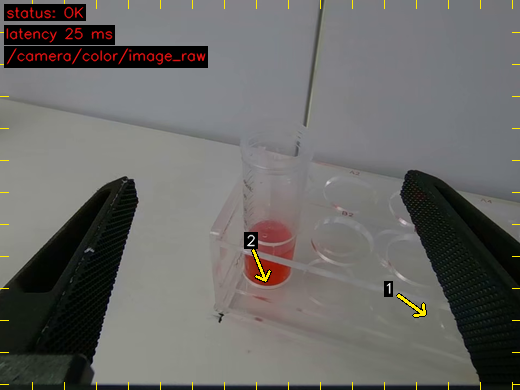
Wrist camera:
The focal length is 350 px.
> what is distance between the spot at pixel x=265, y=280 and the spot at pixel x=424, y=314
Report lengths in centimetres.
9.5
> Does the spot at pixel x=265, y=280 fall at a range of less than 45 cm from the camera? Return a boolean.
true
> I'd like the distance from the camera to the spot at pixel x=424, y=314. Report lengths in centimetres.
20.5
